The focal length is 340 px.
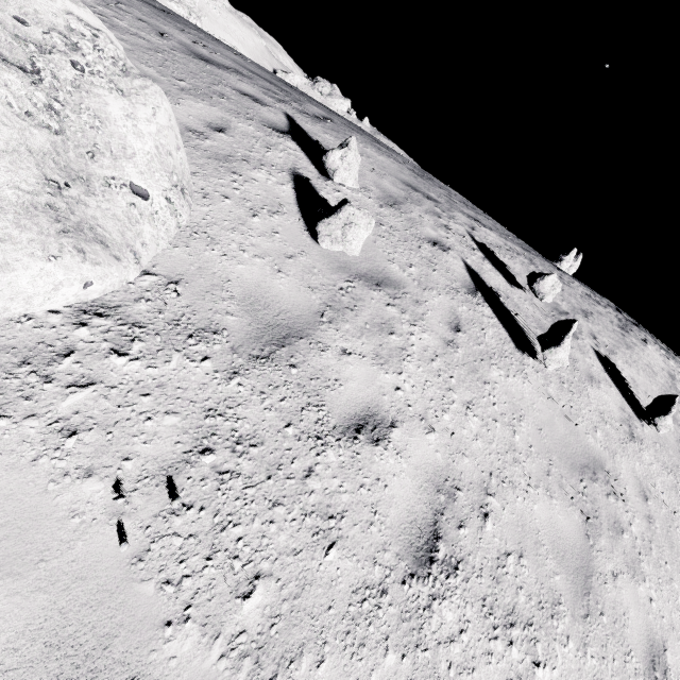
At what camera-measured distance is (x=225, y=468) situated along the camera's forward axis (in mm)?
2320

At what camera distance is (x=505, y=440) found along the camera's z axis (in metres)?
4.13

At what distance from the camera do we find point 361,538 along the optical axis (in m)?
2.57

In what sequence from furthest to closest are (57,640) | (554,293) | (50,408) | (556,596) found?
(554,293) > (556,596) > (50,408) > (57,640)

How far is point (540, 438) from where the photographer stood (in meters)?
4.57

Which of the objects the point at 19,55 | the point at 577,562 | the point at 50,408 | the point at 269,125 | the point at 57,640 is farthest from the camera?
the point at 269,125

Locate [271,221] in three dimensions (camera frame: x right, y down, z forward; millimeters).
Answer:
(-793, -1371, 3934)

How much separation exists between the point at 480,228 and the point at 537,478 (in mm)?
6293

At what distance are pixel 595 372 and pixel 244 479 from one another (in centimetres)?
759

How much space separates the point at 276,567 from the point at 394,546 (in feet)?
3.25

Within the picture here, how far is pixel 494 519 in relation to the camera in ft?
11.1

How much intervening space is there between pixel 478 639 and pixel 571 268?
32.1 metres

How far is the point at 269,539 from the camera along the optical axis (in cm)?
224

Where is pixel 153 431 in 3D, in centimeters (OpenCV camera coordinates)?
(-121, 60, 220)

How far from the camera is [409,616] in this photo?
2.47 metres

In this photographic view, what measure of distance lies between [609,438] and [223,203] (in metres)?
6.90

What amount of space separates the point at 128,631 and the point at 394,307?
12.0 ft

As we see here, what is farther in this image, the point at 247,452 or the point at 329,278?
the point at 329,278

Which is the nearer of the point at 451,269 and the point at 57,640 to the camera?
the point at 57,640

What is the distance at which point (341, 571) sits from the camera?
7.81 feet

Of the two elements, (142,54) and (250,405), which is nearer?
(250,405)

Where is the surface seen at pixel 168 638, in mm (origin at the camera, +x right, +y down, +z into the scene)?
(-892, 1549, 1767)

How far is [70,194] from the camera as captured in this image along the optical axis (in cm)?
238
